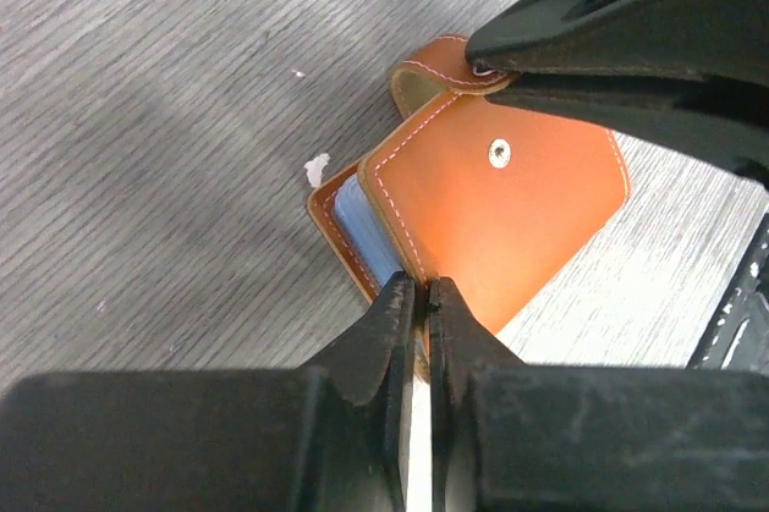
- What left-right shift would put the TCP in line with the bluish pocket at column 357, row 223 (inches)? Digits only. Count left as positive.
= +0.7
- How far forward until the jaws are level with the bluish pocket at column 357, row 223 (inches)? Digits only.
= 0.5
